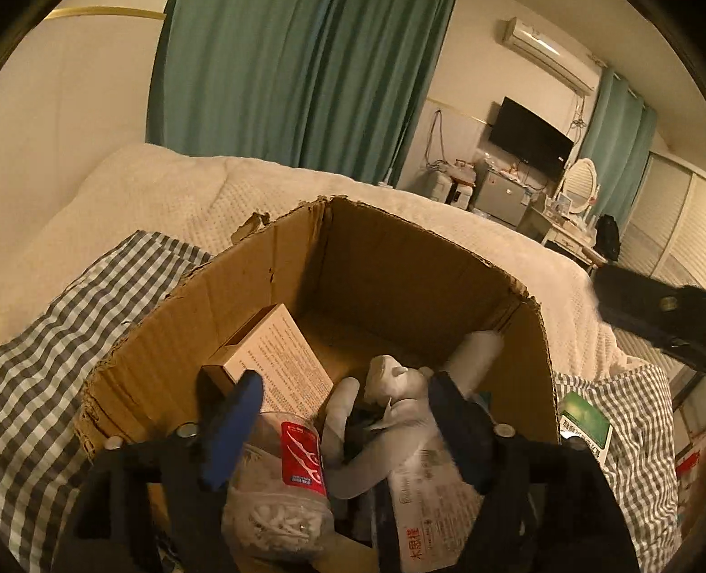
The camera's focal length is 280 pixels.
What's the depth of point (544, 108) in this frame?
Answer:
150.4 centimeters
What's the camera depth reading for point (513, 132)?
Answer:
166.0 centimeters
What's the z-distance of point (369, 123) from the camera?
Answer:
193.0 centimeters
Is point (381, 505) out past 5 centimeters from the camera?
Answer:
Yes
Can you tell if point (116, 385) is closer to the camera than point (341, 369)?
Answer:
Yes
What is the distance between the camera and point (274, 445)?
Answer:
13.3 centimeters
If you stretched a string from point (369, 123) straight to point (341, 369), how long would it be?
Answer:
215.5 centimeters
